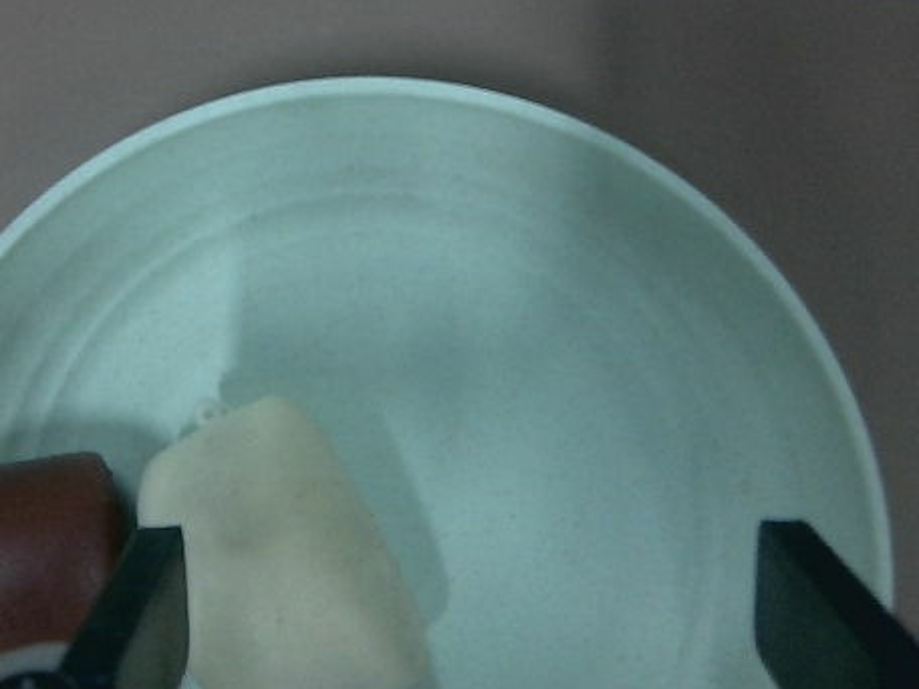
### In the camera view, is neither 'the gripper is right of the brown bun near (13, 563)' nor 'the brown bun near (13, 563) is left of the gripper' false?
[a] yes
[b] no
[a] yes

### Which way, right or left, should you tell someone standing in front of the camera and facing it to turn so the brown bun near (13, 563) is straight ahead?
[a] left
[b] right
[b] right

